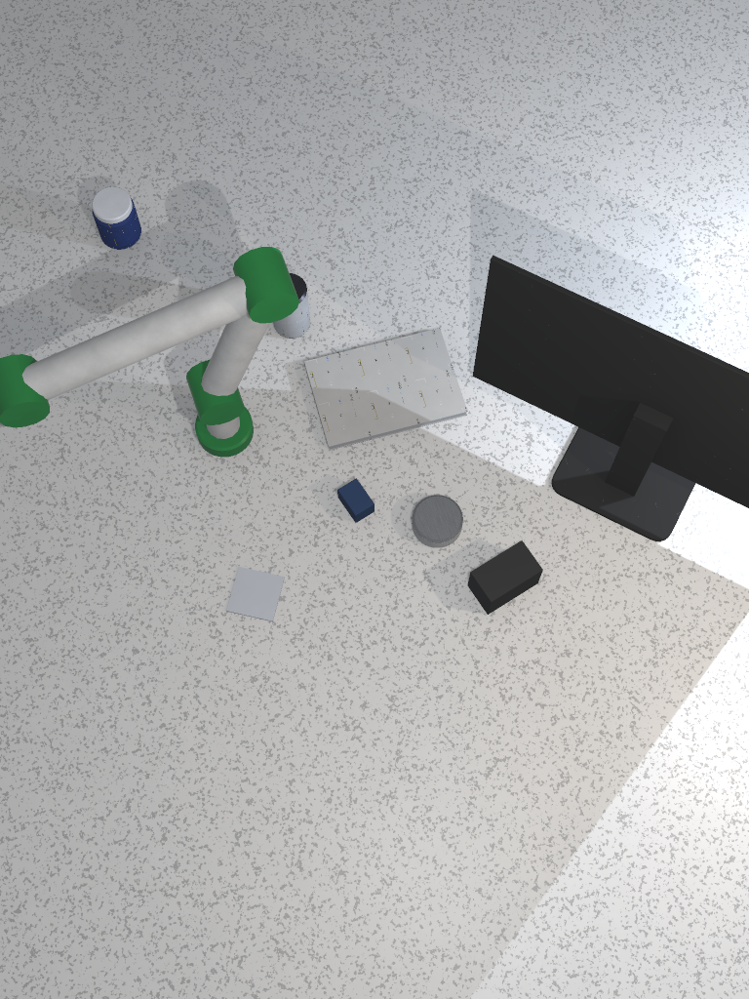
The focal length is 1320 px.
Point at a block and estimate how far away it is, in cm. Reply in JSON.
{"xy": [504, 577], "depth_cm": 211.8}
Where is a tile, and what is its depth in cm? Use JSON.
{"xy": [256, 594], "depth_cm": 218.1}
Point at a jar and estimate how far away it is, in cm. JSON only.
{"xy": [116, 218], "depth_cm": 233.1}
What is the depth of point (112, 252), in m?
2.42
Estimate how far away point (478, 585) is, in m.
2.12
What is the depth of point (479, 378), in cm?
220.4
